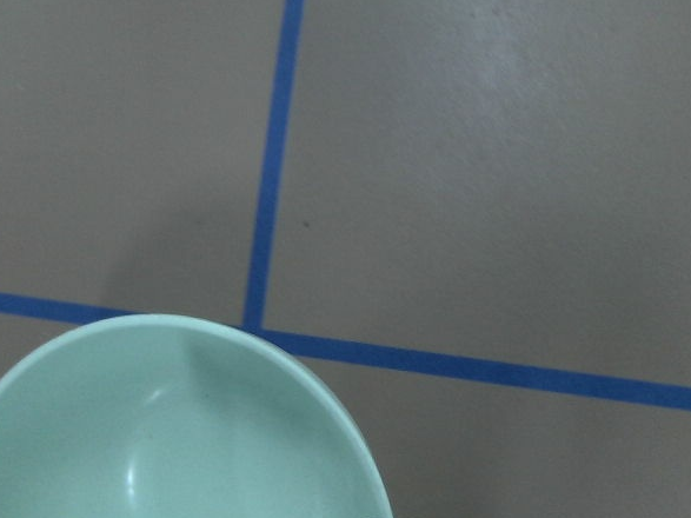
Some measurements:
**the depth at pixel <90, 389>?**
Approximately 0.187 metres.

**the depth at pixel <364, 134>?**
Approximately 0.266 metres.

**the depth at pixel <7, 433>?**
Approximately 0.177 metres.

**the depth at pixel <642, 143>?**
Approximately 0.252 metres.

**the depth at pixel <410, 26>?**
Approximately 0.269 metres.

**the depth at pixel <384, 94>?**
Approximately 0.267 metres.

